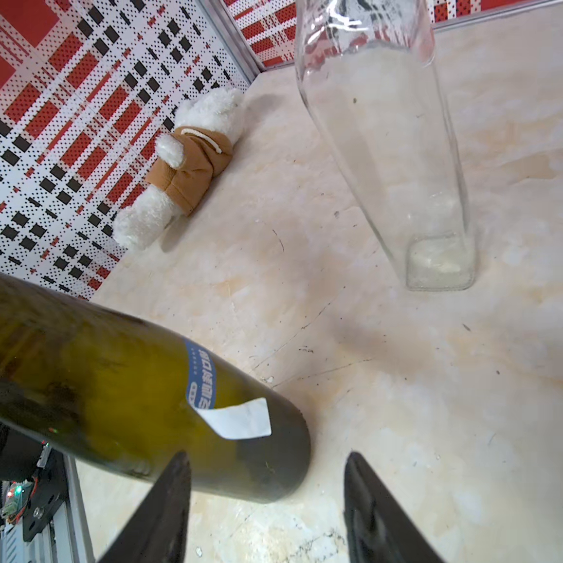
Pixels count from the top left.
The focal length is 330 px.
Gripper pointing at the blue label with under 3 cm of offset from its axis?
No.
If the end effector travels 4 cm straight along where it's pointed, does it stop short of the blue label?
Yes.
